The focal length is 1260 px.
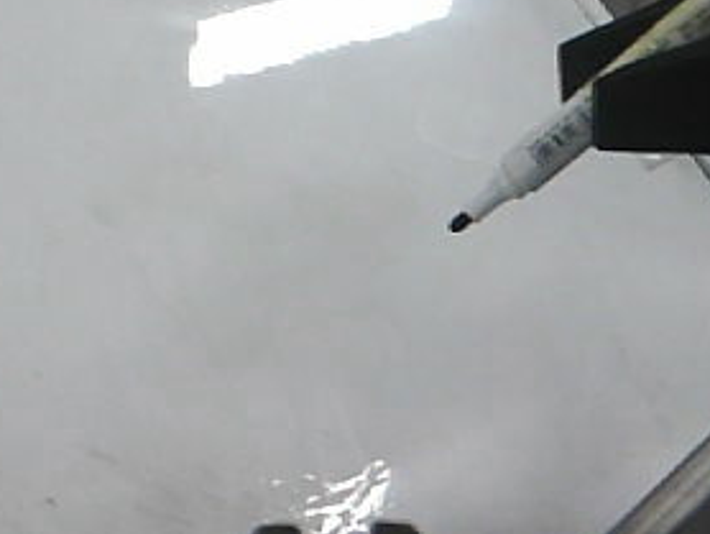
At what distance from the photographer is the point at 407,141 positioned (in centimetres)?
58.1

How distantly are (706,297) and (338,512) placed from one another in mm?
298

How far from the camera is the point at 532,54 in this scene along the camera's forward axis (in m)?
0.686

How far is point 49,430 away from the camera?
39.5 centimetres

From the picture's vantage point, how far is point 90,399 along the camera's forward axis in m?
0.409

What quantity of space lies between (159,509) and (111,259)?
92mm

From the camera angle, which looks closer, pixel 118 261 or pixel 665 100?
pixel 665 100

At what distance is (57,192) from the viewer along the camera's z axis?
0.443 m

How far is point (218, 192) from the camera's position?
49.1cm

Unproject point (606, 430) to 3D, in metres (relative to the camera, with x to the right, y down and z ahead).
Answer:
(0.111, 0.072, 0.560)

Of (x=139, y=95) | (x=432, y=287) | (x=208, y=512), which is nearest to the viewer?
(x=208, y=512)

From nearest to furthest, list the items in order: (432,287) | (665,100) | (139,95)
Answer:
1. (665,100)
2. (139,95)
3. (432,287)

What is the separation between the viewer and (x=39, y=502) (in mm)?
381

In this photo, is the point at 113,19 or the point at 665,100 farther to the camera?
the point at 113,19

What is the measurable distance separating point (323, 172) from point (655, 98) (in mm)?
204

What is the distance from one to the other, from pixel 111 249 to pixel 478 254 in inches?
7.47

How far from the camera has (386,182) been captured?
21.95 inches

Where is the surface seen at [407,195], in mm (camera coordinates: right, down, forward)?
(23, -32, 561)

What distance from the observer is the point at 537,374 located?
55.1cm

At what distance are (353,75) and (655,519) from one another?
0.780 ft

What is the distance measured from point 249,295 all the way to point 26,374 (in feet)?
0.334

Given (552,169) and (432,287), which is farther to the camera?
(432,287)

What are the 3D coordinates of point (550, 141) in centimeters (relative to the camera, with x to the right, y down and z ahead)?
(5.7, -3.7, 36.8)
